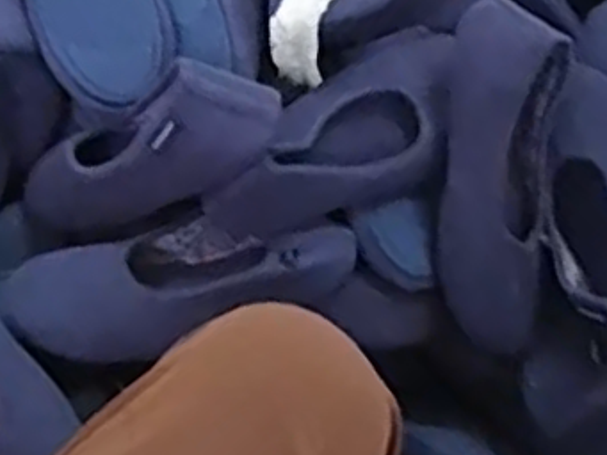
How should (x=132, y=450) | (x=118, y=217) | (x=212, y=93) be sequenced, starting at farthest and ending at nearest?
(x=118, y=217) > (x=212, y=93) > (x=132, y=450)

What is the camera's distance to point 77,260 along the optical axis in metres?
0.762

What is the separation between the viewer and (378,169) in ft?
2.601

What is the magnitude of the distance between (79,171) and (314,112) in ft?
0.595

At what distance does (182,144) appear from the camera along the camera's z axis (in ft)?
2.328

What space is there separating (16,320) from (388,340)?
0.279 metres

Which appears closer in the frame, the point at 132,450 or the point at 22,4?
the point at 132,450

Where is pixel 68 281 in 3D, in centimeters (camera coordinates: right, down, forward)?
(-17.1, 4.0, 76.1)

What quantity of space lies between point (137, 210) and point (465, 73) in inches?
10.34

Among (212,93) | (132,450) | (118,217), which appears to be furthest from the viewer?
(118,217)

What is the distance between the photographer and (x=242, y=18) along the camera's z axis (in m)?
0.831

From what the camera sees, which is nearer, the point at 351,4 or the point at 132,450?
the point at 132,450

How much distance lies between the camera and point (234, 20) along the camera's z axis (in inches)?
32.52

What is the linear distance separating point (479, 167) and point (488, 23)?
4.19 inches

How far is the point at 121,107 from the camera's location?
2.665ft

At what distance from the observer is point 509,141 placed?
0.788 m

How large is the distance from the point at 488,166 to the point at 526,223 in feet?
0.183

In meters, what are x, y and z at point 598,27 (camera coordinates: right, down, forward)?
(0.237, -0.161, 0.866)

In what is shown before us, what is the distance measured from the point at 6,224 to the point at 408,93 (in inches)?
13.38

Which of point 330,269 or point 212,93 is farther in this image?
point 330,269

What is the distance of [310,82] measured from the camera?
2.725 feet

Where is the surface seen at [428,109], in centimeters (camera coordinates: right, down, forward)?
(9.4, -9.0, 81.1)

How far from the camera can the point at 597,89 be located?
827 mm
